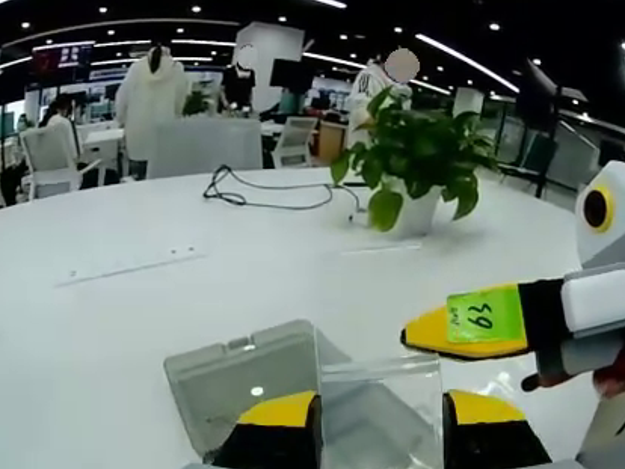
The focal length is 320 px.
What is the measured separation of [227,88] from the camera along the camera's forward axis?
11.641 ft

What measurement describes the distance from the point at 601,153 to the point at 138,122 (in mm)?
6174

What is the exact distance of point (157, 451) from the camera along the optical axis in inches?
7.87

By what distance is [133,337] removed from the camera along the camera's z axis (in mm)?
325

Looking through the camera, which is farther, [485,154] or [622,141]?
[622,141]

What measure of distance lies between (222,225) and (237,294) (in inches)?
10.37

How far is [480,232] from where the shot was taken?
0.77 metres

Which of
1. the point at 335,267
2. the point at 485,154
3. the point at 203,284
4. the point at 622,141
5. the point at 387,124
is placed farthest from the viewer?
the point at 622,141

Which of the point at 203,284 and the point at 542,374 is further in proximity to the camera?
the point at 203,284

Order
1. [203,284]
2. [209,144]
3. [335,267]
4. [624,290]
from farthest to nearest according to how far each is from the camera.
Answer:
[209,144] > [335,267] > [203,284] > [624,290]

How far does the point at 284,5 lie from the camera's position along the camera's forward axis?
4.13 meters

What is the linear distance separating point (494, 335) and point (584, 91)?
19.671ft

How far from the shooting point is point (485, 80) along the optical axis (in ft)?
14.93

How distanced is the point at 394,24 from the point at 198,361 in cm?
557.6

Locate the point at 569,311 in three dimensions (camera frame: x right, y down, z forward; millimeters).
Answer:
(93, 28, 87)

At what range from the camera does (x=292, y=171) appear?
47.21 inches

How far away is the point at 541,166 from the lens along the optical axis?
157.7cm

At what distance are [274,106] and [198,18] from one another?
246.2 centimetres

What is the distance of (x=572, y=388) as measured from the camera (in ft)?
0.85

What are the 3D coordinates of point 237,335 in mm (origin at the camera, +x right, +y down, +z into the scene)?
(-91, 115, 354)

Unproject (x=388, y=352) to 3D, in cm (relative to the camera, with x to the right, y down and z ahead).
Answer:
(8.5, 13.6, 34.2)

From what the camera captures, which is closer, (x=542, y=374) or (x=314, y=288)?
(x=542, y=374)

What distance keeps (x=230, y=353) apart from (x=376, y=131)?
1.794 feet
